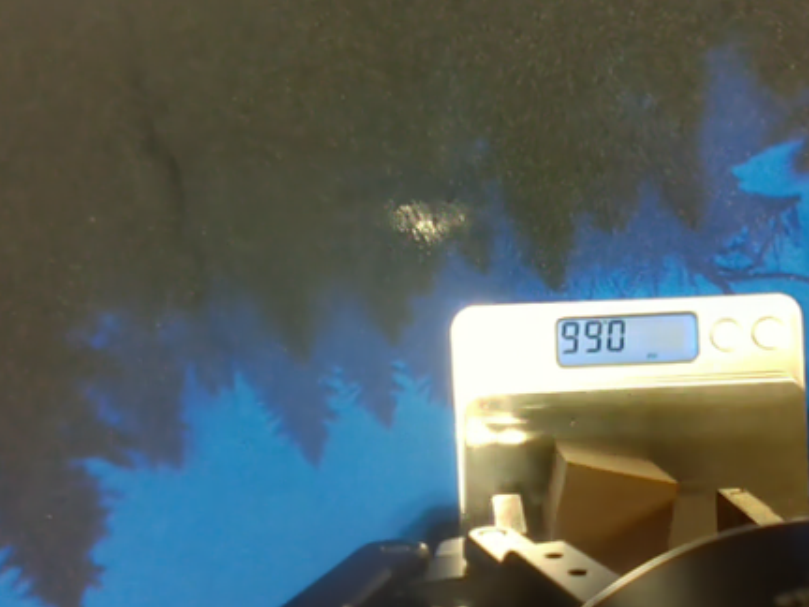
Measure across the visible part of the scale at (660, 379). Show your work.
Real span ≈ 10.4 cm
Opposite edges: (458, 430), (806, 416)
Span in the image = √((806 - 458)² + (430 - 416)²) = 348 px
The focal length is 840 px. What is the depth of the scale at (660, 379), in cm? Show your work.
Distance from the camera = focal length · real span / span in the image = 840 · 10.4 / 348 = 25.1 cm
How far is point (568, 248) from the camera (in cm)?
26.4
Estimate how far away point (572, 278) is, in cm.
26.4
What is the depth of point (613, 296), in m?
0.26
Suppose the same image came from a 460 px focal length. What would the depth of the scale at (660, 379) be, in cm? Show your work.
Distance from the camera = focal length · real span / span in the image = 460 · 10.4 / 348 = 13.7 cm
